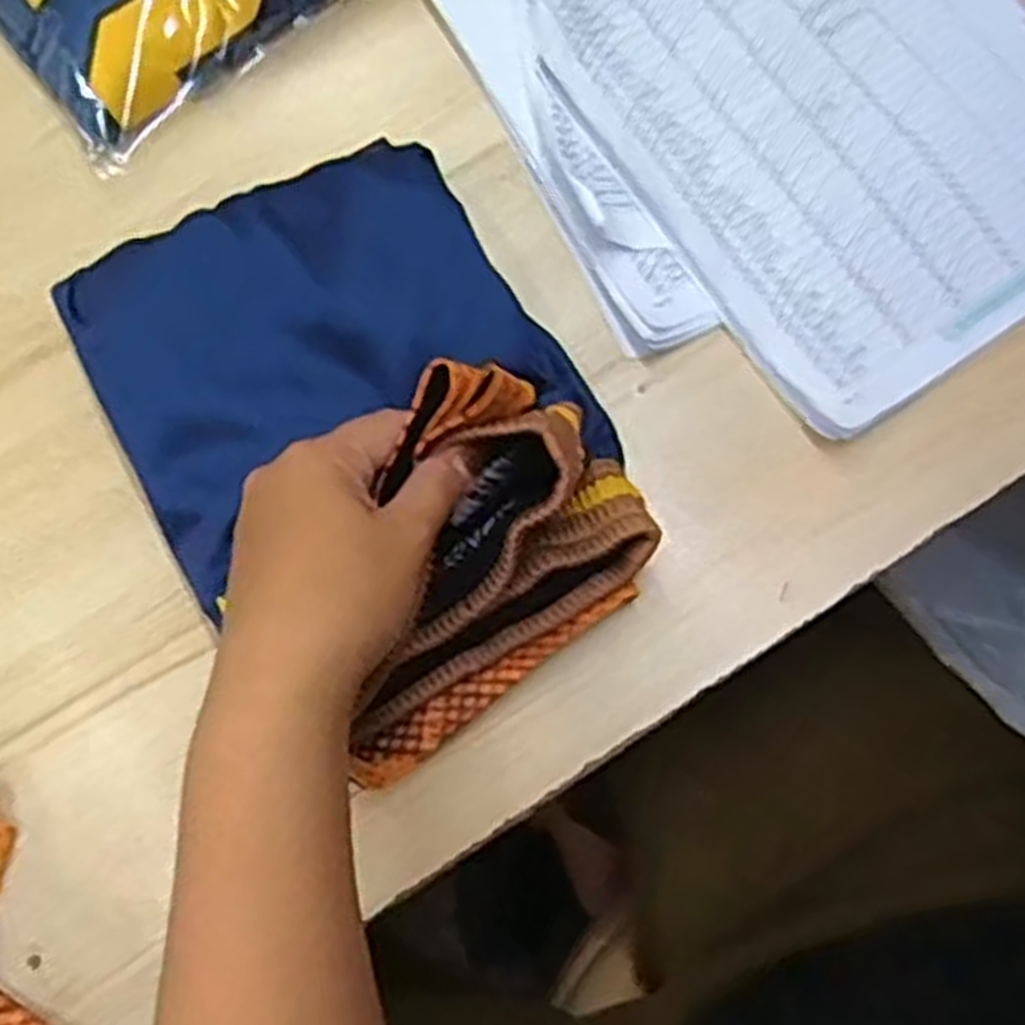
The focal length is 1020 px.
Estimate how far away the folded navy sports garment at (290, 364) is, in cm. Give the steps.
Edges: (196, 213), (513, 688)
True size ~ 23.3 cm
Apparent size = sqrt((513 - 196)**2 + (688 - 213)**2) = 571 px
Distance from the camera = focal length * true size / apparent size = 1020 * 23.3 / 571 = 41.6 cm
